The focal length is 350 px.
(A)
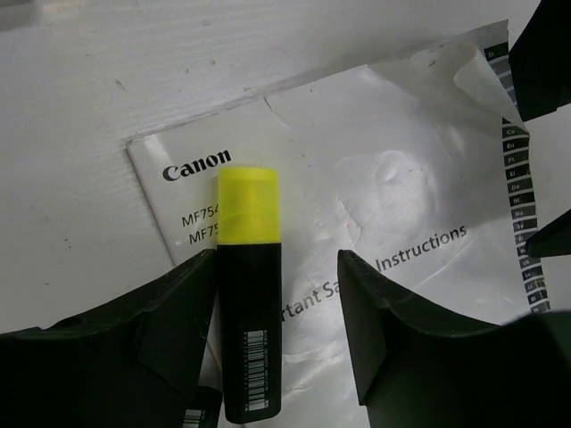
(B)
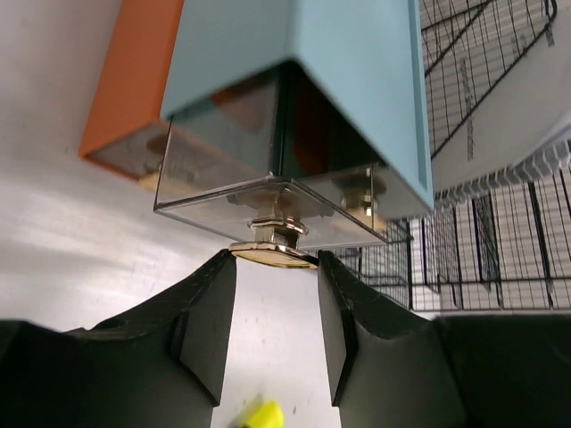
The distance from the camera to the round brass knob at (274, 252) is 128 mm.
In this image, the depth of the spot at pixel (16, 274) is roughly 162 mm.
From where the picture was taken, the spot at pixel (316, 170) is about 124 mm away.
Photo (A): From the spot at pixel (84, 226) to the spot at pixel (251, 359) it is 86 mm.
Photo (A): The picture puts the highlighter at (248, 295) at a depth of 143 mm.
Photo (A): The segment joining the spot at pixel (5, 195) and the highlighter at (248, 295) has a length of 100 mm.
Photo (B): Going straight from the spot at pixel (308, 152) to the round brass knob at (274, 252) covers 38 mm.
